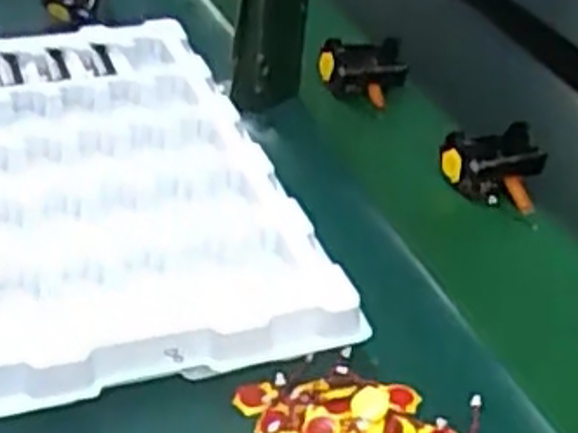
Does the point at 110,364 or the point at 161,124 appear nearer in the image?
the point at 110,364

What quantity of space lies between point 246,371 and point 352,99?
0.419m

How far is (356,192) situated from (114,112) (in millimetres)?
205

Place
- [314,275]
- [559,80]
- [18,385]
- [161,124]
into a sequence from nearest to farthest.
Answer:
1. [18,385]
2. [314,275]
3. [161,124]
4. [559,80]

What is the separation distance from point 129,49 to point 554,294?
0.425m

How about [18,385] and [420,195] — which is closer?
[18,385]

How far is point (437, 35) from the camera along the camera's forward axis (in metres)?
1.322

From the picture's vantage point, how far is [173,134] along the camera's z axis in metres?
0.788

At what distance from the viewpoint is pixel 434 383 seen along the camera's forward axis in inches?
23.17

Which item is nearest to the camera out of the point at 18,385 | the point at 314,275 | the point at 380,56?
the point at 18,385

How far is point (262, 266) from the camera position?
0.649m

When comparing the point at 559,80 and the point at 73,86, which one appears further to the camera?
the point at 559,80

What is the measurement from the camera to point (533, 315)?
30.04 inches

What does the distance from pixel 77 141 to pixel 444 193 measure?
292 mm

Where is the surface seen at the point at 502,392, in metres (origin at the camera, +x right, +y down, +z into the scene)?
(0.118, 0.097, 0.568)

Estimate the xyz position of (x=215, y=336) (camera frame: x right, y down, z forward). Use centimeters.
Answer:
(-4.1, 6.6, 56.3)

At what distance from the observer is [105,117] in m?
0.807

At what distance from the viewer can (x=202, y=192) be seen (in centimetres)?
72.8

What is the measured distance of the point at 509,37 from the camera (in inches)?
46.66

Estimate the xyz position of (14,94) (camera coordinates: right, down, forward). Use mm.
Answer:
(-217, -96, 809)

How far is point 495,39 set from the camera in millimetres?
1205

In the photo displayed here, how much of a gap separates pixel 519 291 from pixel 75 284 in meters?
0.335

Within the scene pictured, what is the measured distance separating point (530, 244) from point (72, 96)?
0.385m
